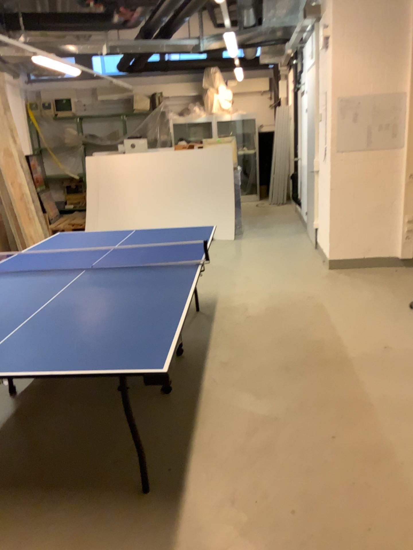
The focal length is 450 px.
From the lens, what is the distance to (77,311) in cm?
220

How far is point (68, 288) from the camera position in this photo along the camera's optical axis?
257 centimetres

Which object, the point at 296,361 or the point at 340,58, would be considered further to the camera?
the point at 340,58

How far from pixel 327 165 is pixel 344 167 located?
180 millimetres

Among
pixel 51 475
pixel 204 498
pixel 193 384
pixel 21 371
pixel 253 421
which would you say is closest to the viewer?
pixel 21 371

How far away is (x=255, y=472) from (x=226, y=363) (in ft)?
3.57

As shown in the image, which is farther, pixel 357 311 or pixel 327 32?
pixel 327 32

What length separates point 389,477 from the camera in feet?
6.72

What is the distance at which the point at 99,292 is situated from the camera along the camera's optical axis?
2.47 m

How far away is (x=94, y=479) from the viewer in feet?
7.09

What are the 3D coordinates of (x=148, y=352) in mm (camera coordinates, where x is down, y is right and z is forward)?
(316, -216, 1718)

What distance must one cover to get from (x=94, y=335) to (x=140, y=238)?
4.45 ft

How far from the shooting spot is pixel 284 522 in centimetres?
185

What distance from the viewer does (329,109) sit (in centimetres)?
477

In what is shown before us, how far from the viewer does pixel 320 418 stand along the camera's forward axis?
98.1 inches

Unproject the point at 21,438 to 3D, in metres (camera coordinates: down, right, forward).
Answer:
(0.93, -1.01, 2.50)

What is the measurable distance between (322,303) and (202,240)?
157cm

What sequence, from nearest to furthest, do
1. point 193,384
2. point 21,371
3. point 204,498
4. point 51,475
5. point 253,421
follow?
1. point 21,371
2. point 204,498
3. point 51,475
4. point 253,421
5. point 193,384

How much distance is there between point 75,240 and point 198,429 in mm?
1753

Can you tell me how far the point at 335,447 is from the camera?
2.27m

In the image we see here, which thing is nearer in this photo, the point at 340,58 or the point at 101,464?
the point at 101,464

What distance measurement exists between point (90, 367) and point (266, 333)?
6.98ft

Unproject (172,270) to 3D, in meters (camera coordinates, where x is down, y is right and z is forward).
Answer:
(0.01, -0.20, 2.75)
